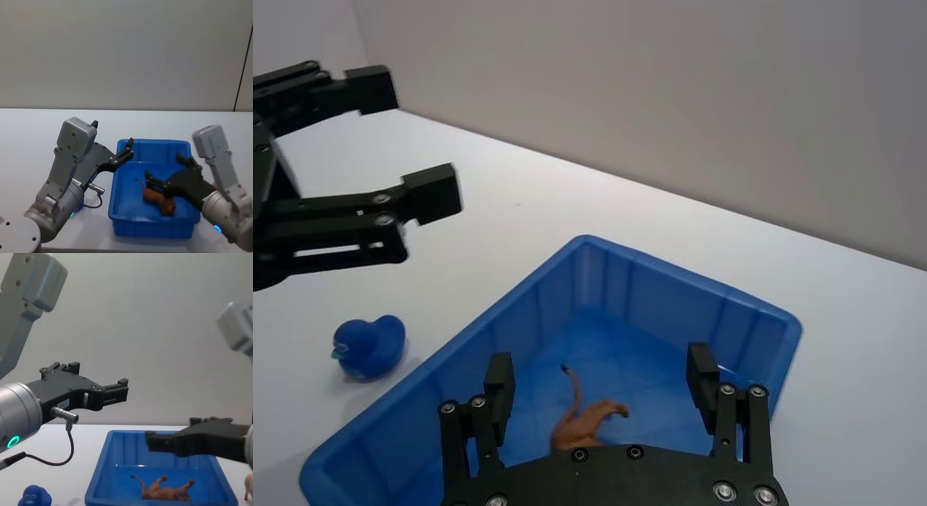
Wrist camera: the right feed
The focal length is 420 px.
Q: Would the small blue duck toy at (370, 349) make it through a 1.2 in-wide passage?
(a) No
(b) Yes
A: a
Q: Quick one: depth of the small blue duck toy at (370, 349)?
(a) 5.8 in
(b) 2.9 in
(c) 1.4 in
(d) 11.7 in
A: d
